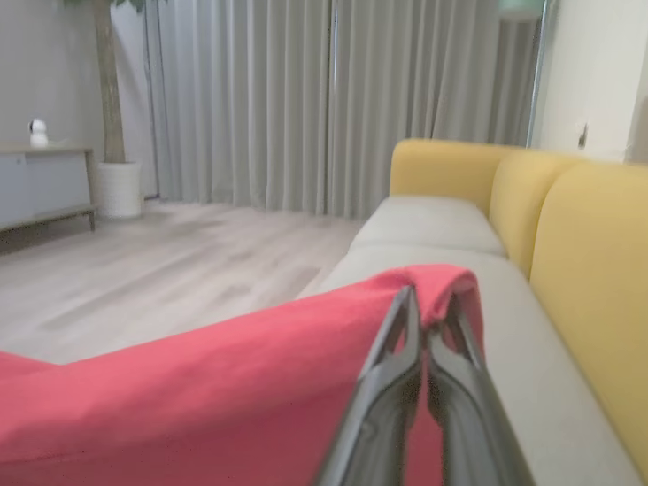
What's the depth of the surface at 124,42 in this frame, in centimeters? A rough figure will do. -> approx. 353 centimeters
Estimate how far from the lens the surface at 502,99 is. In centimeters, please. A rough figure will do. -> approx. 312 centimeters
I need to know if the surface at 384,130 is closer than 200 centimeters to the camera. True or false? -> false
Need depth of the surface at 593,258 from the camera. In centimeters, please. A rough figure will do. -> approx. 76 centimeters
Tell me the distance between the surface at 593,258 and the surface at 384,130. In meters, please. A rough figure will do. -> approx. 2.82 meters
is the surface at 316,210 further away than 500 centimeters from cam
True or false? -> false
